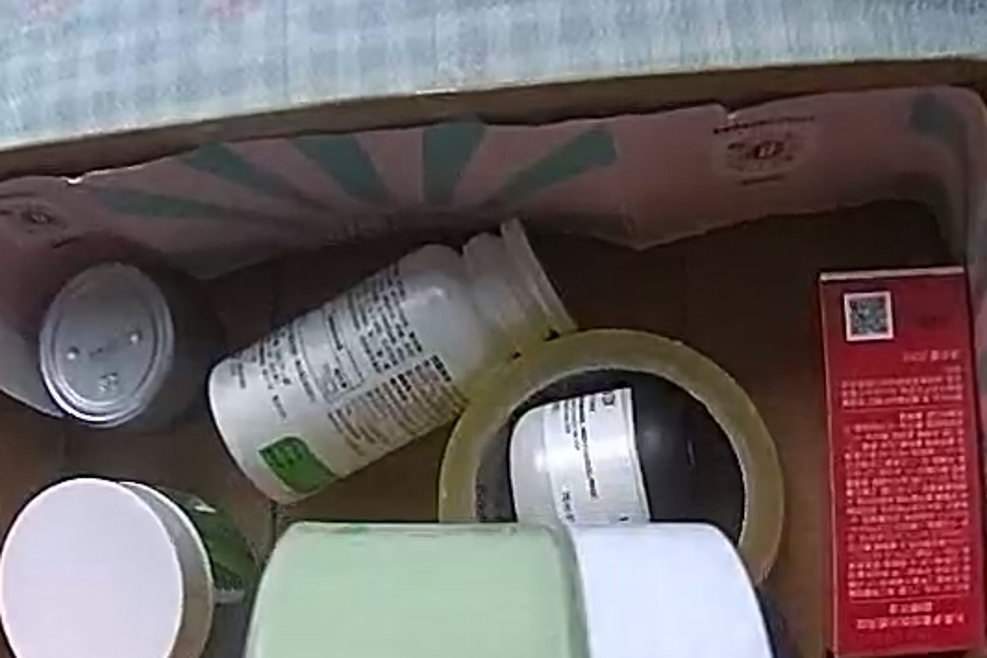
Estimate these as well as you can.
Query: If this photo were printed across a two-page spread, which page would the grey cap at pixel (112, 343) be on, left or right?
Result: Left
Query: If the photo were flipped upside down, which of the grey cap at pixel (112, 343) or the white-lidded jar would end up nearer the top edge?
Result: The white-lidded jar
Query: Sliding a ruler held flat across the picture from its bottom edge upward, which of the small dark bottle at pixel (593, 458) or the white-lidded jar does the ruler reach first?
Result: The white-lidded jar
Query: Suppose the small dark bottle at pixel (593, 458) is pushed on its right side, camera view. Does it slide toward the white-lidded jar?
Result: Yes
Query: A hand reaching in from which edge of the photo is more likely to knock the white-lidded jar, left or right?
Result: Left
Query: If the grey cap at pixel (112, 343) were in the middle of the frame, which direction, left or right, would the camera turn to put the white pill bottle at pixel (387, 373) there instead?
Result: Right
